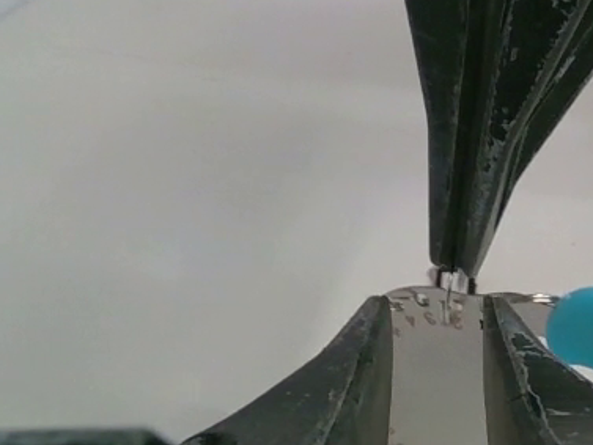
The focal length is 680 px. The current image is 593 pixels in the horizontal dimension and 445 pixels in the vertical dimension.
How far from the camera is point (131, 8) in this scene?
699mm

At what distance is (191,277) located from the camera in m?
0.405

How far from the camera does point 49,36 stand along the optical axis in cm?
66.8

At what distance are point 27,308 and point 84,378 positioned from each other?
67 mm

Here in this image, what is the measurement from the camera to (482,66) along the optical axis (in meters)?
0.139

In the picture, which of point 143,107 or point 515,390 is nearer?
point 515,390

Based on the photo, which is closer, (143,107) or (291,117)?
(291,117)

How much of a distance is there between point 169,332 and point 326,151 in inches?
6.71

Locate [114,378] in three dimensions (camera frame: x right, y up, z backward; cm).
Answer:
(-8.7, -7.7, -36.1)

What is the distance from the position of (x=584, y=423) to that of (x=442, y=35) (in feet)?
0.288

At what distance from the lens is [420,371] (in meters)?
0.166

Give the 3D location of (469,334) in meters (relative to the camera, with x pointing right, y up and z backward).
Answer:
(0.041, -0.027, -0.157)

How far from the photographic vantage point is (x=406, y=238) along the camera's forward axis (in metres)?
0.401

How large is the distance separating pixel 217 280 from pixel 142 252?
0.185ft

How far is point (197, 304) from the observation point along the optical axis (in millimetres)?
389

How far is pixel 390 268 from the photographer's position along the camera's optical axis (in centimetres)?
38.4

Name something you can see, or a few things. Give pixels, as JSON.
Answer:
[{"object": "shiny grey band", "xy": [442, 386]}]

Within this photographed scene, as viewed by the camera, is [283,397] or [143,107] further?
[143,107]
